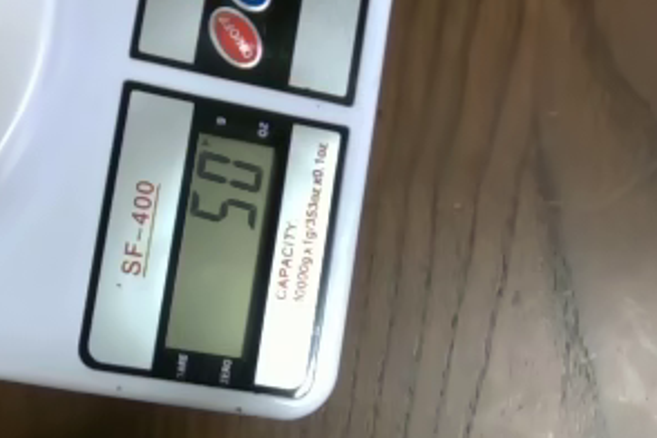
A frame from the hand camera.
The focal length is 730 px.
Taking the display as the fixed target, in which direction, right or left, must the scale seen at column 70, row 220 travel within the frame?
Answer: Right.
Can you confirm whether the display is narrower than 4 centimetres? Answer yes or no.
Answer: Yes.
